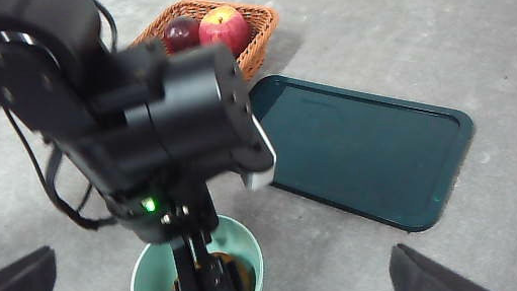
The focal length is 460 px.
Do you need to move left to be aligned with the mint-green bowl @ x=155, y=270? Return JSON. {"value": true}
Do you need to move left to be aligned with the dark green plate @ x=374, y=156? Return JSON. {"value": false}
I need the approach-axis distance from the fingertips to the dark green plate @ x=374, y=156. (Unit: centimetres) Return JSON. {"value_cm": 35.6}
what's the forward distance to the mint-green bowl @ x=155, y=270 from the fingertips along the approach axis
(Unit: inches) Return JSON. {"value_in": 10.0}
